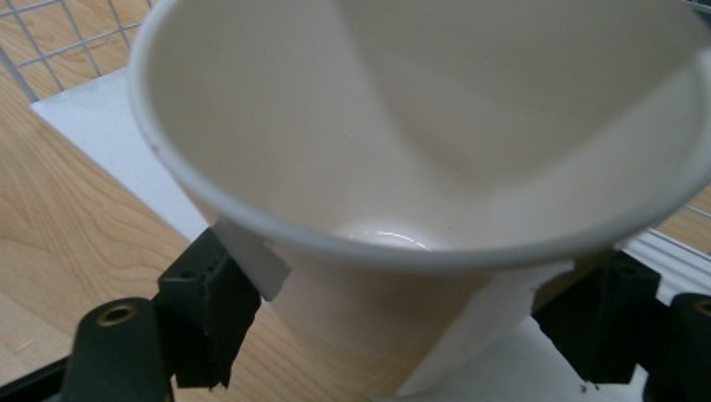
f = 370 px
depth to the point at (104,208) (centimeters): 19.3
the point at (27,108) z distance from camera (centimeters): 24.3
the point at (176,215) camera range (centimeters): 17.4
the point at (280,369) observed depth (centimeters): 14.7
camera-to-point at (22,213) distance (centimeters): 18.8
more remote of the point at (317,362) and the point at (643,337): point at (317,362)
